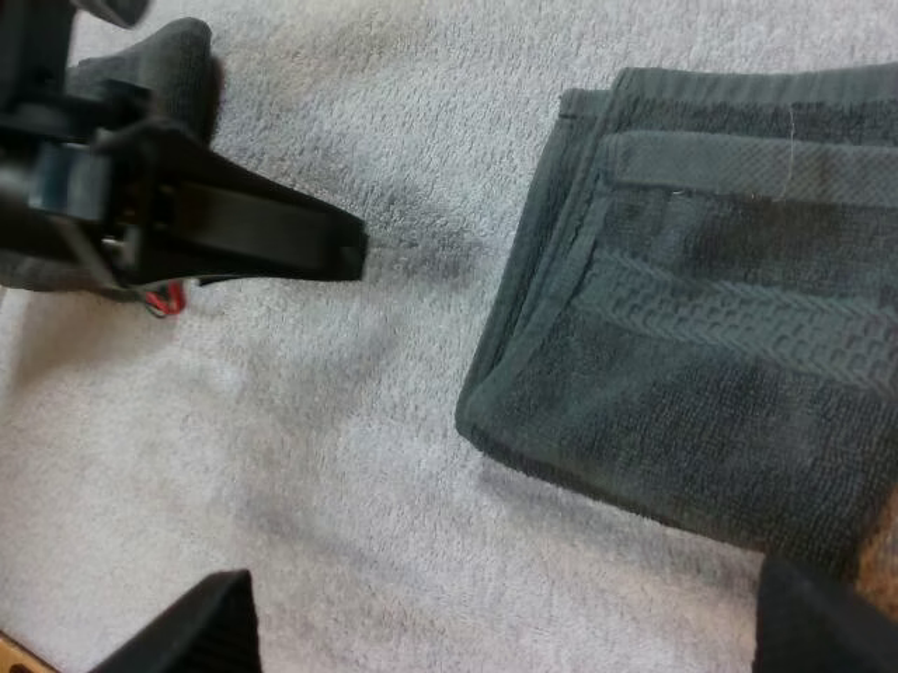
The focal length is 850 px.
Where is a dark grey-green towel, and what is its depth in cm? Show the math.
Location: (688, 356)
Endpoints: (652, 516), (800, 74)
Size in pixels = √((800 - 652)² + (516 - 74)²) = 466 px
Physical size ≈ 15.9 cm
Depth = focal length × physical size / size in pixels = 850 × 15.9 / 466 = 29.0 cm
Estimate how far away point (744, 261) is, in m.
0.288
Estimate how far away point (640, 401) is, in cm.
28.8
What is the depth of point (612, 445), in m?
0.291
